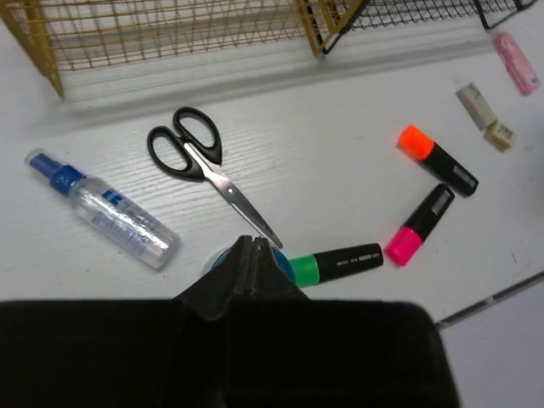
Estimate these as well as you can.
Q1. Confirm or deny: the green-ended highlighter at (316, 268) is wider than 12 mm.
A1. Yes

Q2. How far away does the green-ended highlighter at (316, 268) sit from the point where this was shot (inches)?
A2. The green-ended highlighter at (316, 268) is at a depth of 12.0 in.

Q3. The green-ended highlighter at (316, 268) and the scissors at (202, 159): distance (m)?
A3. In the real scene, the green-ended highlighter at (316, 268) and the scissors at (202, 159) are separated by 0.144 m, point to point.

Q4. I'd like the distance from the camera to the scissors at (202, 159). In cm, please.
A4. Looking through the camera, the scissors at (202, 159) is about 30.7 cm away.

